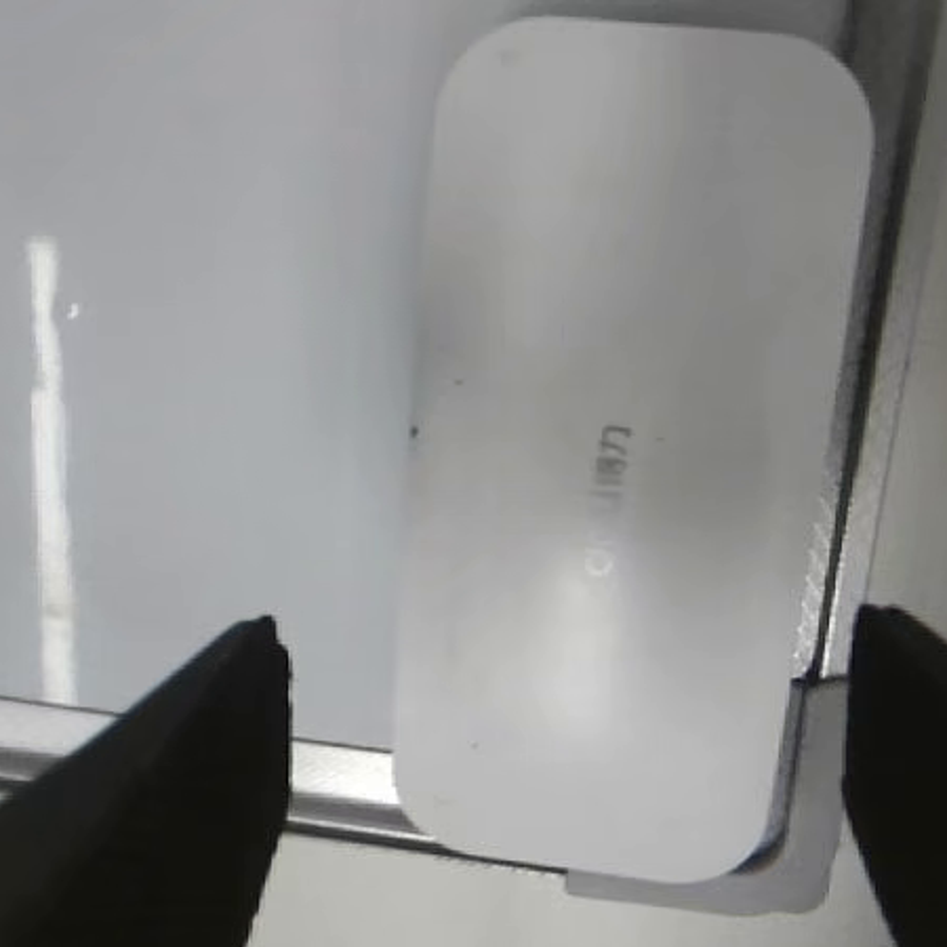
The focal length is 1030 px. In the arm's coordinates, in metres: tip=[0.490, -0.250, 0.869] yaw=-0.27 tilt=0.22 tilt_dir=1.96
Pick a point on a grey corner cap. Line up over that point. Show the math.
Grey corner cap: at (802, 863)
Where the gripper would land: (597, 549)
Offset right in the picture: about 0.037 m
Offset up in the picture: about -0.062 m
Picture right, in the arm's axes = (cos(yaw), sin(yaw)) = (cos(-0.27), sin(-0.27)) = (0.964, -0.267)
Picture up, in the arm's axes = (-sin(yaw), cos(yaw)) = (0.267, 0.964)
Move = offset right * picture right + offset up * picture up = 0.037 * (0.964, -0.267) + (-0.062) * (0.267, 0.964) = (0.019, -0.070) m
Goal = tip + move = (0.490, -0.250) + (0.019, -0.070) = (0.509, -0.320) m
Distance to move = sqrt(0.019^2 + (-0.070)^2) = 0.073 m
Lined up before the move (within 0.02 m)? 0.073 >= 0.02, so no
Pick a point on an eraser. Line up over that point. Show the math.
Eraser: at (634, 442)
Where the gripper would land: (597, 549)
Offset right in the picture: about 0.006 m
Offset up in the picture: about 0.017 m
Picture right, in the arm's axes = (cos(yaw), sin(yaw)) = (cos(-0.27), sin(-0.27)) = (0.964, -0.267)
Picture up, in the arm's axes = (-sin(yaw), cos(yaw)) = (0.267, 0.964)
Move = offset right * picture right + offset up * picture up = 0.006 * (0.964, -0.267) + 0.017 * (0.267, 0.964) = (0.010, 0.015) m
Goal = tip + move = (0.490, -0.250) + (0.010, 0.015) = (0.500, -0.235) m
Distance to move = sqrt(0.010^2 + 0.015^2) = 0.018 m
Lined up before the move (within 0.02 m)? 0.018 < 0.02, so yes
